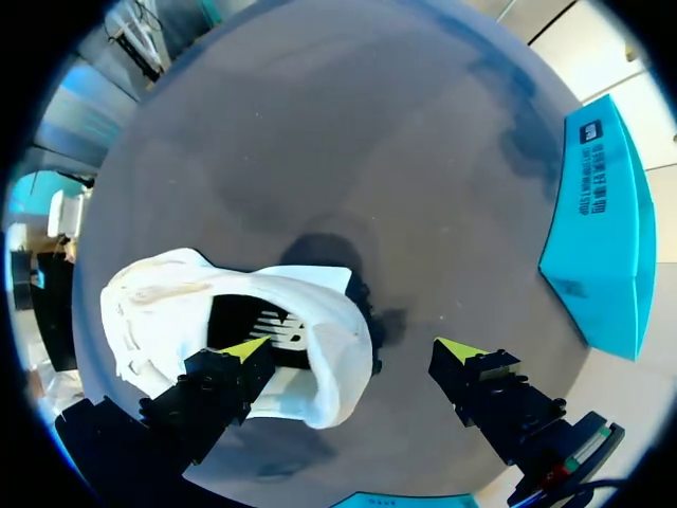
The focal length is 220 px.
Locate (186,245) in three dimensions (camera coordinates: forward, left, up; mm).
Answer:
(177, 167, 15)

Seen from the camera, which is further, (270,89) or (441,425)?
(441,425)

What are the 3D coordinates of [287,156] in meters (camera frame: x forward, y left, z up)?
(0.183, 0.061, 0.096)

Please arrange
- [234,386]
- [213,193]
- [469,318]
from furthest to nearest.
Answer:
[469,318] > [213,193] > [234,386]

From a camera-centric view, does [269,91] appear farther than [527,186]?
No

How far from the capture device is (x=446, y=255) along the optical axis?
7.73 inches

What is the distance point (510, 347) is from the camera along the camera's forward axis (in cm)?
20.6

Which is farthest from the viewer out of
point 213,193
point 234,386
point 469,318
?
point 469,318

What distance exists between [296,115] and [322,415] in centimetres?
23.7

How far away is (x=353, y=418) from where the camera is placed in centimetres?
19.3

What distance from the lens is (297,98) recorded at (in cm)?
18.2

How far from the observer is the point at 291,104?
0.18 meters

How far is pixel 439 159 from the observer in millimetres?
194

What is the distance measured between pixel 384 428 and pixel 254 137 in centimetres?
33.7

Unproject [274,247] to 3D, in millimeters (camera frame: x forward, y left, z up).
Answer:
(185, 69, 11)

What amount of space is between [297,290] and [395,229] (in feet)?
0.36

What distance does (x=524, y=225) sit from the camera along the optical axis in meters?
0.20

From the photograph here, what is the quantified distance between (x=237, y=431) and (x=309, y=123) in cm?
35.6

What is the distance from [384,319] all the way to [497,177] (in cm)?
19.8

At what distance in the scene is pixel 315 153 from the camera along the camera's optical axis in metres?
0.19

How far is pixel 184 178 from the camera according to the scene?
0.572ft

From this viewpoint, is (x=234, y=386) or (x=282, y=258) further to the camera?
(x=282, y=258)

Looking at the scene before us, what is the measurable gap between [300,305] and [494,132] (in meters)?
0.28
